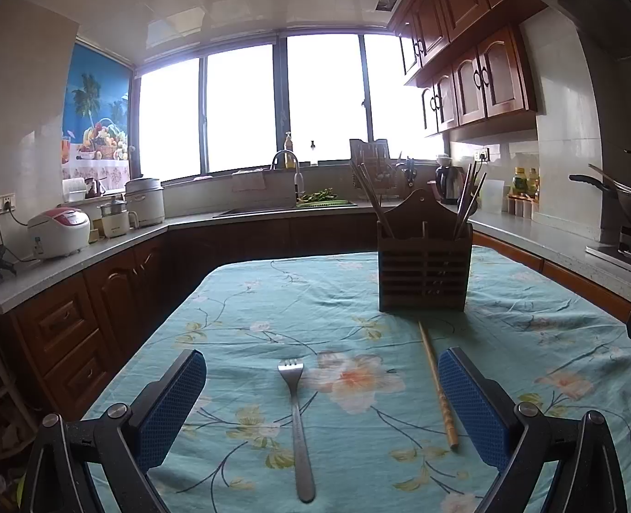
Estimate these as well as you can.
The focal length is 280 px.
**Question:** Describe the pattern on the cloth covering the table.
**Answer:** The cloth has a floral pattern with blossoms, leaves and thin branches.

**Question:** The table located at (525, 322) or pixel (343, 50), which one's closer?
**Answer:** table located at (525, 322)

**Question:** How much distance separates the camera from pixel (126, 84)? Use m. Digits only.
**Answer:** 1.6

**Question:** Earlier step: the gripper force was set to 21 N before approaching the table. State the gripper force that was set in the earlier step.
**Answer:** The gripper force was set to 21 N.

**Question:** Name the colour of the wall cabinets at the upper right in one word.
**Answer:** Brown

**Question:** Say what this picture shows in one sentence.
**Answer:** A kitchen is seen from above a cloth-covered table holding a fork, a wooden stick and a slatted utensil holder, with two gripper jaws at the bottom edges.

